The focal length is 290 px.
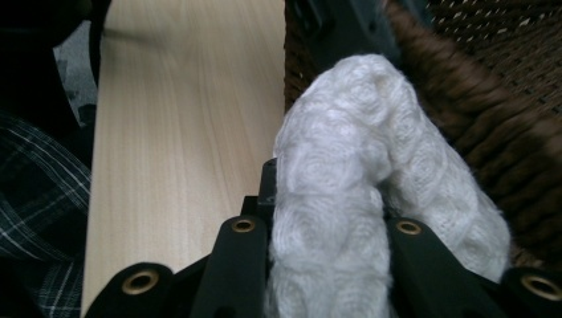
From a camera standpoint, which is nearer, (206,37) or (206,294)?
(206,294)

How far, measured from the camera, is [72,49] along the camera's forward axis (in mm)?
1345

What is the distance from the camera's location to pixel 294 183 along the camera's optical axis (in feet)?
0.226

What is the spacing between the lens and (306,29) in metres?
0.084

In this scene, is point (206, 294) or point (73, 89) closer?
point (206, 294)

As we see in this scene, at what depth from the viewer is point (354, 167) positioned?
6.8 cm

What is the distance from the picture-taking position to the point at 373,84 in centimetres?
7.1

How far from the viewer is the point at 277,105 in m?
0.224

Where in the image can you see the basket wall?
[464, 100]

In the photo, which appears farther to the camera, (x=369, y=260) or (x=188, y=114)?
(x=188, y=114)

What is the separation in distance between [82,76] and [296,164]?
1.511 meters

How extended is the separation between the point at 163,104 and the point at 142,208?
0.087 metres

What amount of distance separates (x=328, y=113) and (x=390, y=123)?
0.017m

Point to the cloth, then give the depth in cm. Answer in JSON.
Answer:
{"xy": [351, 166], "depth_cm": 6.8}

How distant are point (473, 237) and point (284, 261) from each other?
2.07 inches

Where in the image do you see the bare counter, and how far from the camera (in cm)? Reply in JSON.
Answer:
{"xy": [186, 133], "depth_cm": 20.9}

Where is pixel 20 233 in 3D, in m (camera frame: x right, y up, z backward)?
(-0.176, -0.051, -0.193)

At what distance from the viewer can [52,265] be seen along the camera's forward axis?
0.207 metres

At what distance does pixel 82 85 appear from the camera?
4.015 ft

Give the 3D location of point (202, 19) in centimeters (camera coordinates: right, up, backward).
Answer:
(-7.8, 13.8, -28.3)
